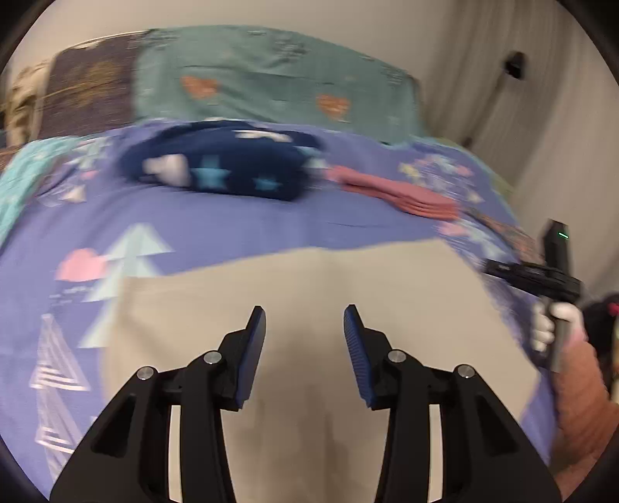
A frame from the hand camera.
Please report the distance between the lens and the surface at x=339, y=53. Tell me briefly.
The surface at x=339, y=53 is at a depth of 827 mm.

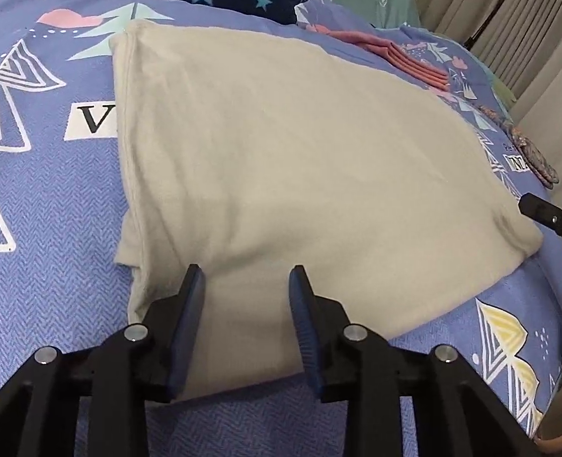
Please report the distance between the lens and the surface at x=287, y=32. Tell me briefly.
The surface at x=287, y=32 is at a depth of 338 mm.

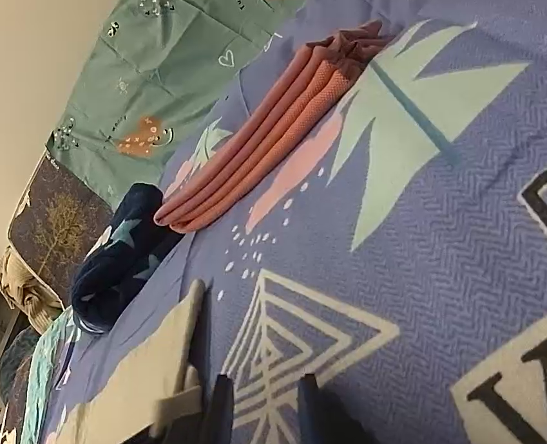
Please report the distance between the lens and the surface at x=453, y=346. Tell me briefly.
The surface at x=453, y=346 is at a depth of 82 mm.

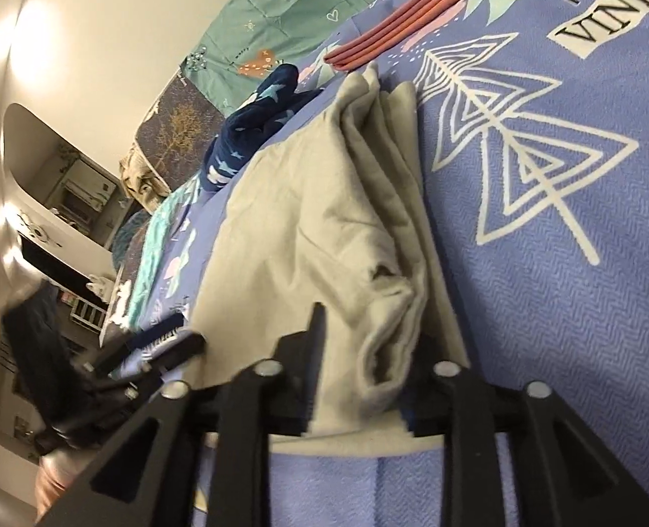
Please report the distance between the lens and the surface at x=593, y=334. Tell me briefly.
The surface at x=593, y=334 is at a depth of 68 mm.

